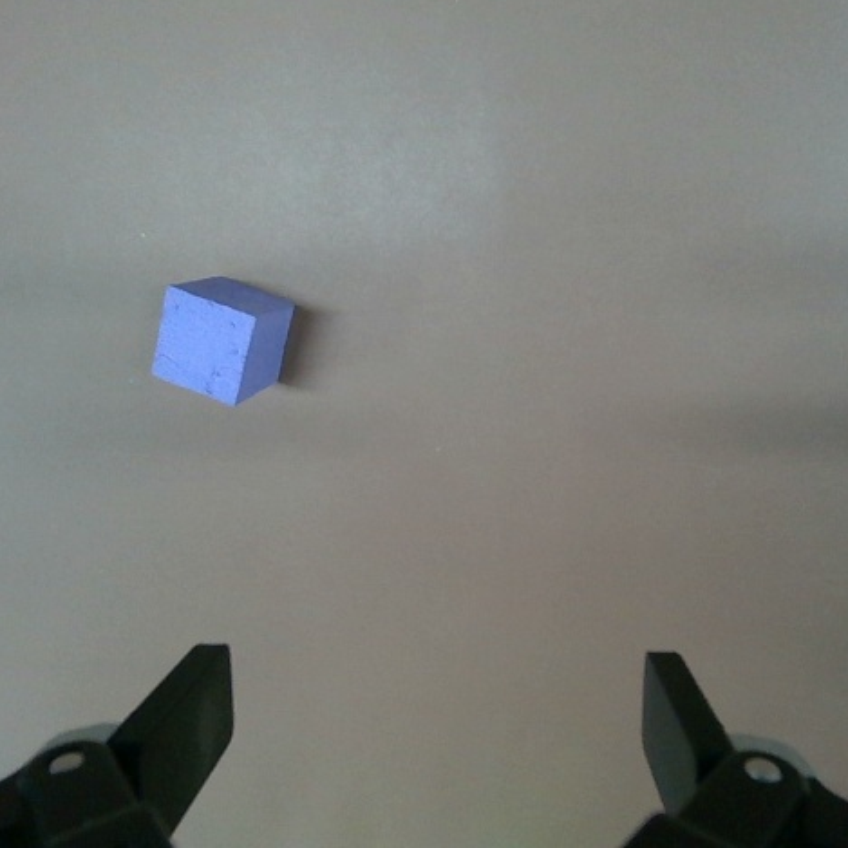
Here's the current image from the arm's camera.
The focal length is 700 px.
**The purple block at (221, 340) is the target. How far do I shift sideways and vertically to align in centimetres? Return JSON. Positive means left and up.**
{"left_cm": 15.1, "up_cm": 8.8}

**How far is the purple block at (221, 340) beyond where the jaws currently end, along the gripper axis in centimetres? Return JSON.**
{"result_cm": 27.3}

